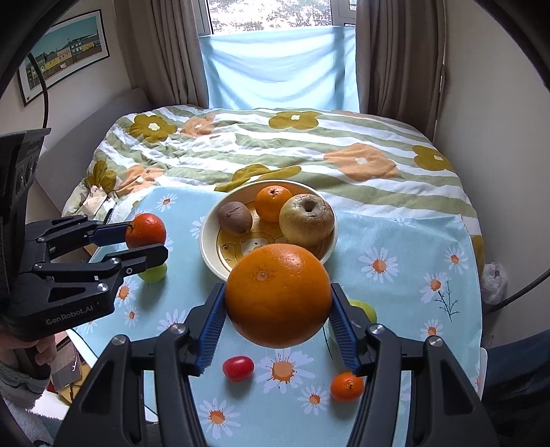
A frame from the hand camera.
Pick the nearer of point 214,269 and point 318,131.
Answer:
It's point 214,269.
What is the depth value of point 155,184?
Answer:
It's 78.9 cm away.
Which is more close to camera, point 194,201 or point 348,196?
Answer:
That would be point 194,201.
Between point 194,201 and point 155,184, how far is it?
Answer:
approx 54.9 cm
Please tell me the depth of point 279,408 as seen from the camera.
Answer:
Estimated at 17.5 cm.
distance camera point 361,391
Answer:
Somewhere near 15.8 cm.
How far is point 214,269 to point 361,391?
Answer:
About 22.4 cm apart.
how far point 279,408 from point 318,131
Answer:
Approximately 98.6 cm.
